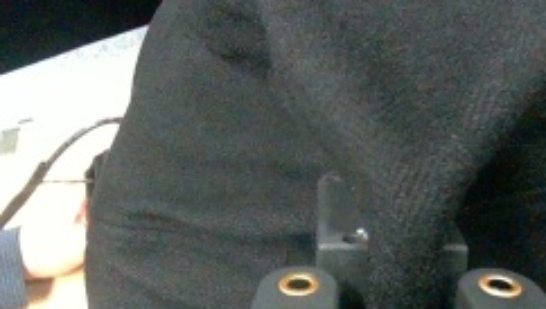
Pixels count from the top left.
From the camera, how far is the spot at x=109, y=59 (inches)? Around 56.8 in.
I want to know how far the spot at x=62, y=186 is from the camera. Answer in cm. I'd say 47.8 cm.
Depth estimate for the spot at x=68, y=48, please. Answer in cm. Depth: 139.9 cm.
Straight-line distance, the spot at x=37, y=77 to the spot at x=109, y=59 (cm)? Best guess: 18.9 cm.
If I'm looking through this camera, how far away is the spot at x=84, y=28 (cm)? Its depth is about 136.9 cm.
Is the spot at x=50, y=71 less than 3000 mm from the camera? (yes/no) yes
